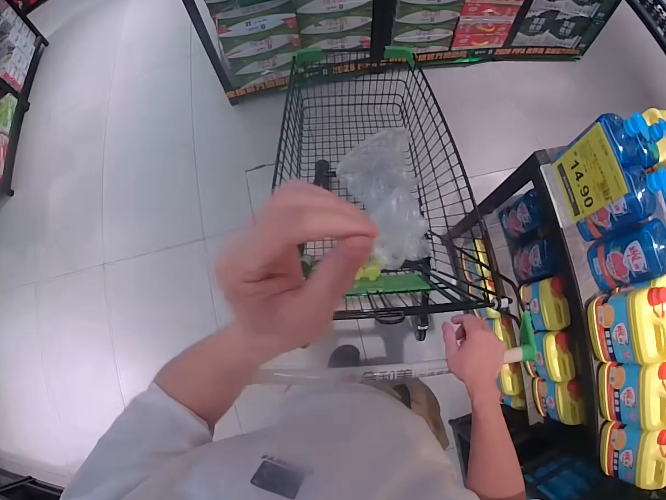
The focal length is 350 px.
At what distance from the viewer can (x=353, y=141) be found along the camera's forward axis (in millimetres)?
1146

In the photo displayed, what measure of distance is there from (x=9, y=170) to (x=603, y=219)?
3.256m

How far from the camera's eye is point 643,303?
43.3 cm

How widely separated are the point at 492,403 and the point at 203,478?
0.421 metres

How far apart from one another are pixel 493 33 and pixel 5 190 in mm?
3454

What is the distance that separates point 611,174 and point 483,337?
0.383m

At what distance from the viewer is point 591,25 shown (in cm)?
142.6

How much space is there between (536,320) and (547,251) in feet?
0.657

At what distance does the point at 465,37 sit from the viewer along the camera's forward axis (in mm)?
1513

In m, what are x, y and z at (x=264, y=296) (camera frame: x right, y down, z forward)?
(-0.038, 0.027, 0.192)

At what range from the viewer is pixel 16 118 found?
1759mm

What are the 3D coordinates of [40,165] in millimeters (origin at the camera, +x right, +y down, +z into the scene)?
(-2088, -571, 1771)

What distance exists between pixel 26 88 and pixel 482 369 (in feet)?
11.394

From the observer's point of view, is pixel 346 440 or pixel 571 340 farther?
pixel 571 340

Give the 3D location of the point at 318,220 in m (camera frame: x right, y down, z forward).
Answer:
(-0.007, -0.015, 0.175)

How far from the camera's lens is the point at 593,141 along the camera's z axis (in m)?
0.503

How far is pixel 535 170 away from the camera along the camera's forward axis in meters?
0.707

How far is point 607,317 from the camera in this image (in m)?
0.526

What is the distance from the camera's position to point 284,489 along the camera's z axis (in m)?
0.209
